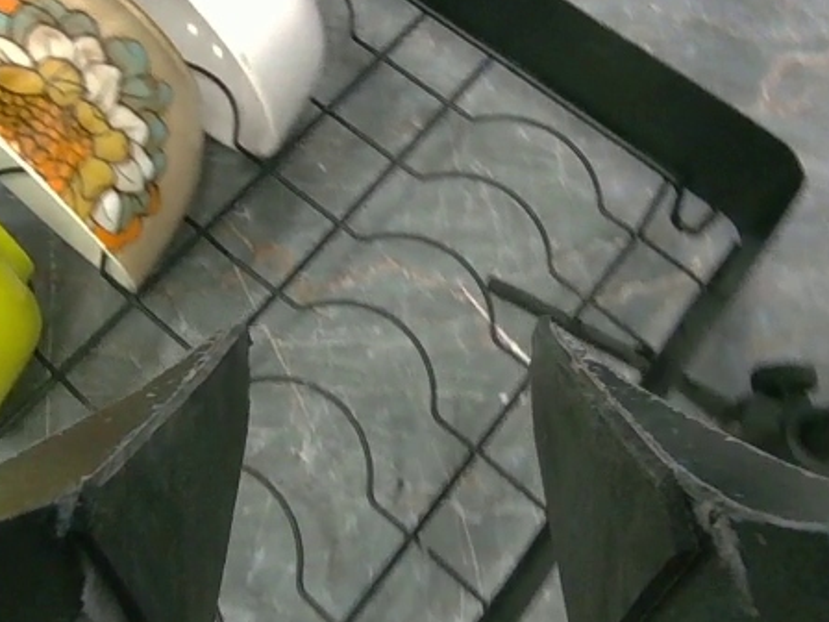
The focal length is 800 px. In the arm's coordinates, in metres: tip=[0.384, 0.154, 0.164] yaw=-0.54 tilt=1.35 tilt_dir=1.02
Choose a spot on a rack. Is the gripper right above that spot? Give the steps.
Rack: pixel (513, 174)
Going straight down, the gripper lands at: (362, 489)
Error right in the picture: about 0.062 m
Error up in the picture: about 0.133 m
Picture right, in the arm's axes = (cos(yaw), sin(yaw)) = (cos(-0.54), sin(-0.54)) = (0.858, -0.514)
Picture up, in the arm's axes = (-sin(yaw), cos(yaw)) = (0.514, 0.858)
Move = error right * picture right + error up * picture up = 0.062 * (0.858, -0.514) + 0.133 * (0.514, 0.858) = (0.122, 0.082) m
Goal = tip + move = (0.384, 0.154) + (0.122, 0.082) = (0.506, 0.236) m
Length of the move = sqrt(0.122^2 + 0.082^2) = 0.147 m
Lined up (within 0.02 m)? 0.147 >= 0.02, so no
